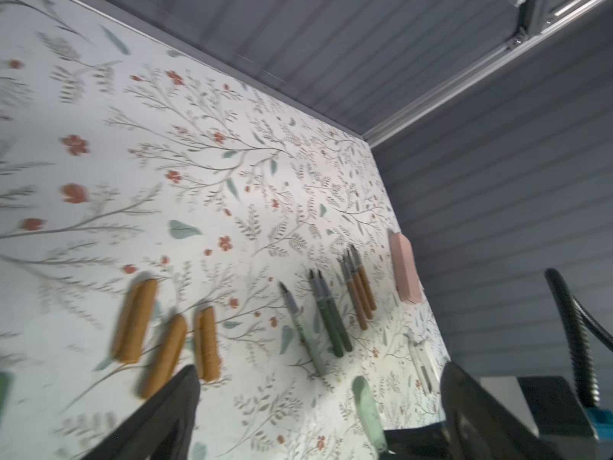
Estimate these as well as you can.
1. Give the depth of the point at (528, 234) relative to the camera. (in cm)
62.4 cm.
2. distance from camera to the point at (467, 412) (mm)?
76 mm.
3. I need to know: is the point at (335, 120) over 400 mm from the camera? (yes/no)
Yes.
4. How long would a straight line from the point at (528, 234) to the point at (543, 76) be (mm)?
355 mm.
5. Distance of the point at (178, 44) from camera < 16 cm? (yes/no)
No.
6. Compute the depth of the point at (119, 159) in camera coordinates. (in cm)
23.2 cm.
